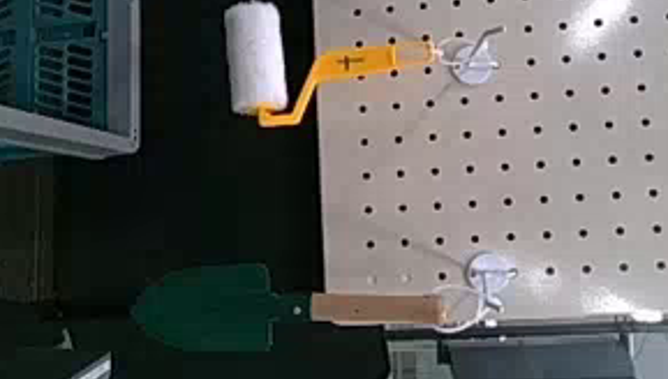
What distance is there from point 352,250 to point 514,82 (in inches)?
7.74

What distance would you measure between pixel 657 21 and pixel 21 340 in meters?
0.595

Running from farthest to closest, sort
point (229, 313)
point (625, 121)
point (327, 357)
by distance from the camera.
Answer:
1. point (327, 357)
2. point (625, 121)
3. point (229, 313)

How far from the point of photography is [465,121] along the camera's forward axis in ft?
1.356

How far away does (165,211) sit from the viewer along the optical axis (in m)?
0.460

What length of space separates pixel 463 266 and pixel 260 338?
171 mm

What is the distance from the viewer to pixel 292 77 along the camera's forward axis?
1.475 ft

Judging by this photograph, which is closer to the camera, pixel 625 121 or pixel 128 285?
pixel 625 121

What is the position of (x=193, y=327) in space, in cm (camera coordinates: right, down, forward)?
(-9.7, 9.5, 35.6)

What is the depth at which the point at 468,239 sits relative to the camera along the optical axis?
1.344 feet

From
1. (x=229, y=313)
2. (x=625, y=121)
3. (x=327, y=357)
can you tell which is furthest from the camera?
(x=327, y=357)

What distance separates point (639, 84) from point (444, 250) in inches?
8.28

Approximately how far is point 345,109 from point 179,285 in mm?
194

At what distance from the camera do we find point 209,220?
454 mm

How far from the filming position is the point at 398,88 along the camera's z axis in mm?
424

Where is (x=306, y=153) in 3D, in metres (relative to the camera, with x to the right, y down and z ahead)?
(-0.024, -0.032, 0.445)

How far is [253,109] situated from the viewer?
0.382m

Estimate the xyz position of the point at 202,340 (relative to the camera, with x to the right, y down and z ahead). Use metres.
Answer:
(-0.091, 0.105, 0.357)

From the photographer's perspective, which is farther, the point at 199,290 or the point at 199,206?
the point at 199,206

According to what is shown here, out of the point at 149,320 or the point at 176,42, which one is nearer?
the point at 149,320

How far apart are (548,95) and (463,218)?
0.125 m

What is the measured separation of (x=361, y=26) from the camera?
43.2cm

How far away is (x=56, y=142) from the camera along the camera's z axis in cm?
28.9
